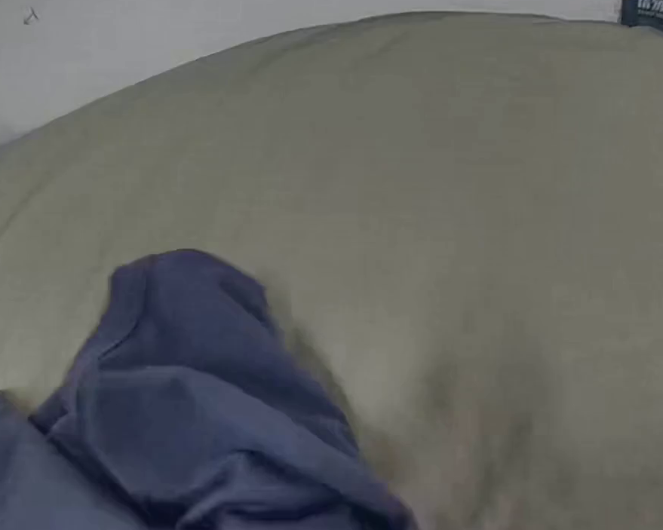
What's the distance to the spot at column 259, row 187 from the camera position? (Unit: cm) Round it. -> Looks like 28 cm.
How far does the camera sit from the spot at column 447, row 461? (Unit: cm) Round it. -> It's roughly 13 cm from the lens.
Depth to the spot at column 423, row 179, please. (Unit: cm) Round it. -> The camera is 25 cm from the spot at column 423, row 179.
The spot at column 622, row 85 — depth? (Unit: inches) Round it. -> 13 in or so.
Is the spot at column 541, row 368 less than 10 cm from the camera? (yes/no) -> No
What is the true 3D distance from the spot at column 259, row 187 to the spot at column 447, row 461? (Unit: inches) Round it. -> Around 8 in.
